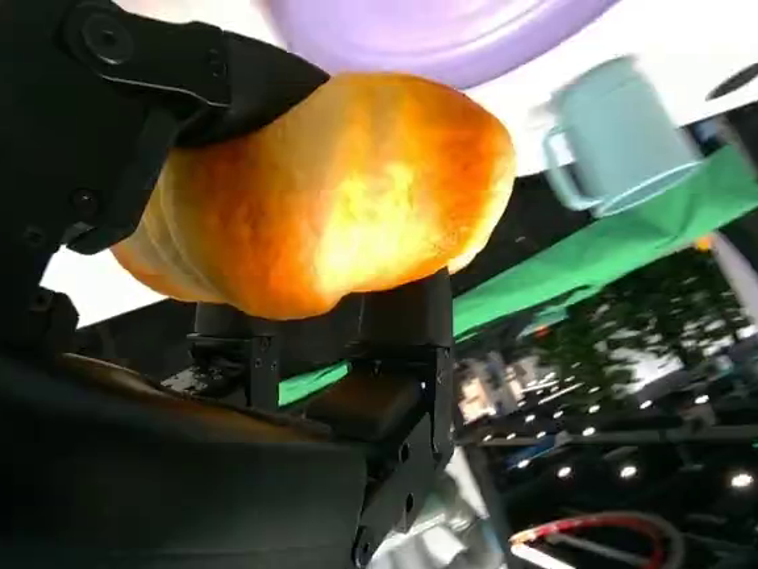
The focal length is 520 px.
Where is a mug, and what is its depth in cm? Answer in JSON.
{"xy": [632, 154], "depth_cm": 36.8}
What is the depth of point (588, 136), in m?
0.383
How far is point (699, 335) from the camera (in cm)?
406.4
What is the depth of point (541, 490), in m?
4.755
